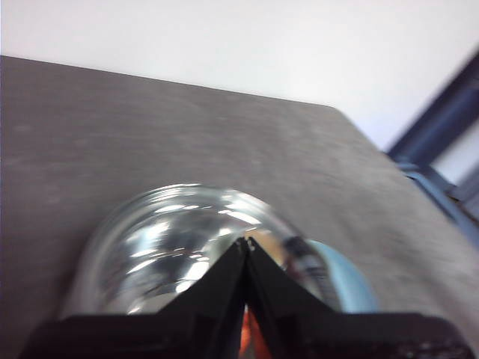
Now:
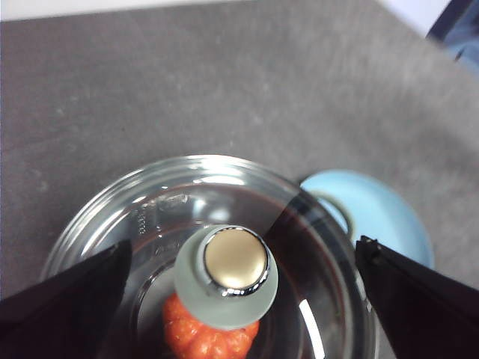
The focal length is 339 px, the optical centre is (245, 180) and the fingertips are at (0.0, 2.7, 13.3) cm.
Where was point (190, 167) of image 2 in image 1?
[219, 197]
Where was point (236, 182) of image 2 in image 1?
[250, 220]
